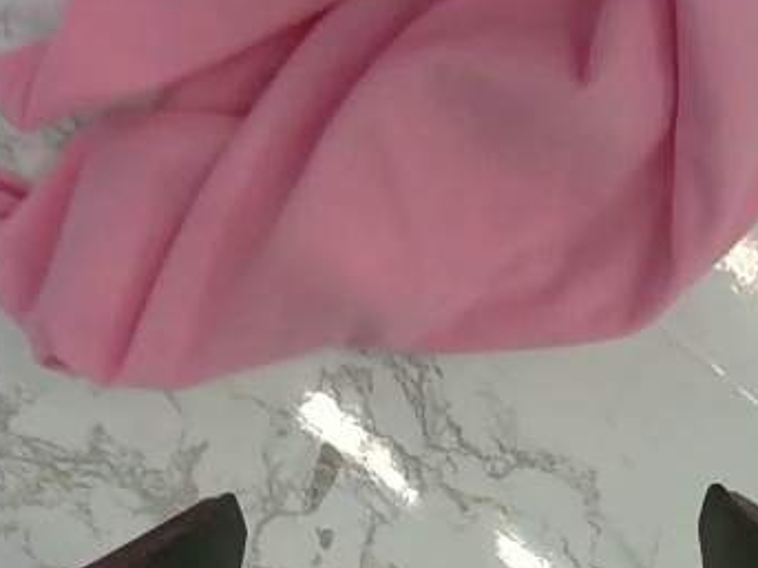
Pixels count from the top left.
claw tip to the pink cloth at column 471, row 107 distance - 12.9 centimeters
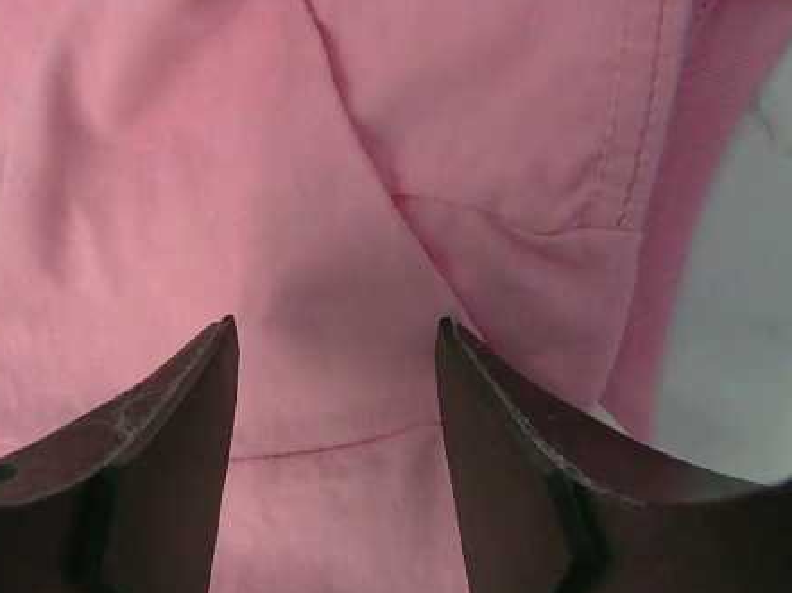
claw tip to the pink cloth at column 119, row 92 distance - 7.8 centimeters
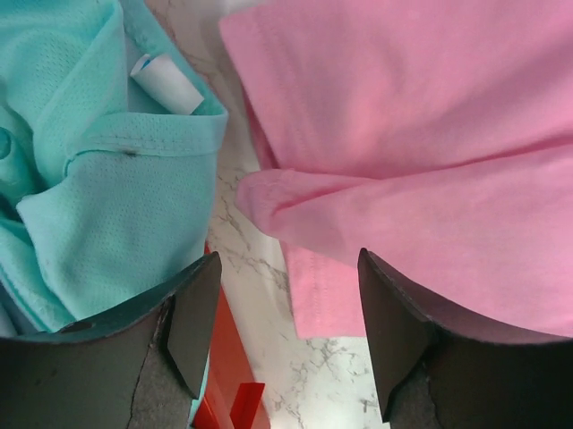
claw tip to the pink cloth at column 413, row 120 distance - 8.8 centimeters
